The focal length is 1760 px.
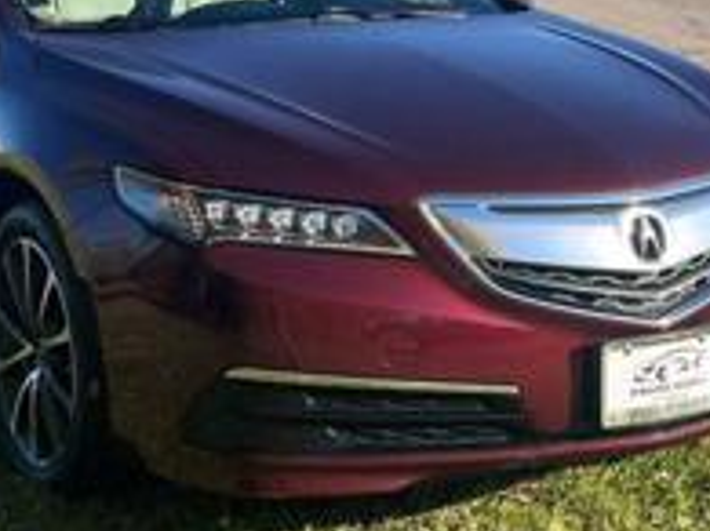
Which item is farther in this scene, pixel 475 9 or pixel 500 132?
pixel 475 9

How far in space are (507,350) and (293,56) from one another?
1.10 metres

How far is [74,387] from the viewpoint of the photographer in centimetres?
403

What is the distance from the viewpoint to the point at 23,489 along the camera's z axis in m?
4.34

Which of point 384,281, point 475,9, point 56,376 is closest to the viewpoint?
point 384,281

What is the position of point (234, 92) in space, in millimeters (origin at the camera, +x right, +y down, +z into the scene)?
(-274, -393, 3968)

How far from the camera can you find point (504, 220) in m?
3.61

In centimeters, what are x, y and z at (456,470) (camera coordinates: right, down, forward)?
(21, 42, 370)

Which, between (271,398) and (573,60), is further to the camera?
(573,60)

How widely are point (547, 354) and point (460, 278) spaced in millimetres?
237

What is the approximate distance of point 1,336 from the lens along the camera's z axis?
14.5ft

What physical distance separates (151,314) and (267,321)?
0.30m

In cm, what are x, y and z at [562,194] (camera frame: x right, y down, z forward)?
(43, -15, 364)

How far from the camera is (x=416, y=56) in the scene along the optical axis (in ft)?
14.3

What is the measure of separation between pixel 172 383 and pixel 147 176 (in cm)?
45

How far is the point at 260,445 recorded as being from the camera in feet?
12.0

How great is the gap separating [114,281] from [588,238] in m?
1.02

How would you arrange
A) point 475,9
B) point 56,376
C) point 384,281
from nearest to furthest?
point 384,281, point 56,376, point 475,9

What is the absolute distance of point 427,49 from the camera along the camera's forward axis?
4.44 m

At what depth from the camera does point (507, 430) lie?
3650 millimetres

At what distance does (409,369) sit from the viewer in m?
3.57

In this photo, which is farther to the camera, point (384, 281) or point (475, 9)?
point (475, 9)

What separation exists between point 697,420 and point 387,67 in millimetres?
1115
